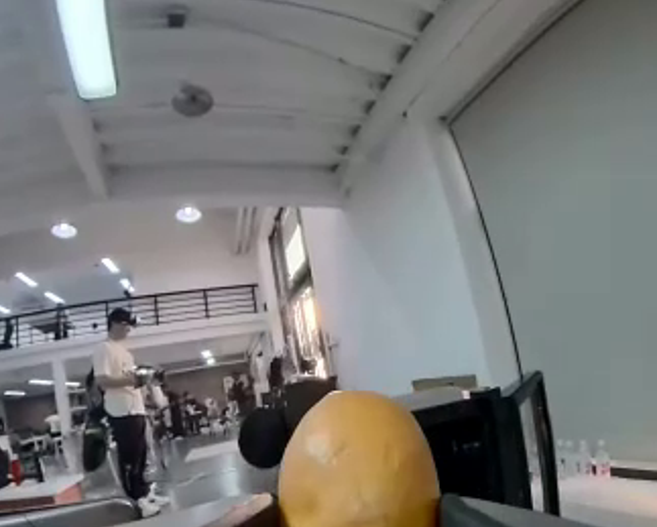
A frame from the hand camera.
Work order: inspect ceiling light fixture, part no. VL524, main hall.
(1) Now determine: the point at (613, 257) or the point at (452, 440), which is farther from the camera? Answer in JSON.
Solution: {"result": "point at (613, 257)"}
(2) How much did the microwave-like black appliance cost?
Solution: The photo can't tell.
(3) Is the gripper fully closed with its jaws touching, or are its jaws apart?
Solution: Its jaws are apart, with an orange-yellow object between them.
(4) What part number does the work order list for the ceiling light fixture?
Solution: The work order lists part number VL524.
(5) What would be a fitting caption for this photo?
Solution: A wrist-camera view of a large, bright indoor space with a white ceiling, an upper railing and a rounded object up close.
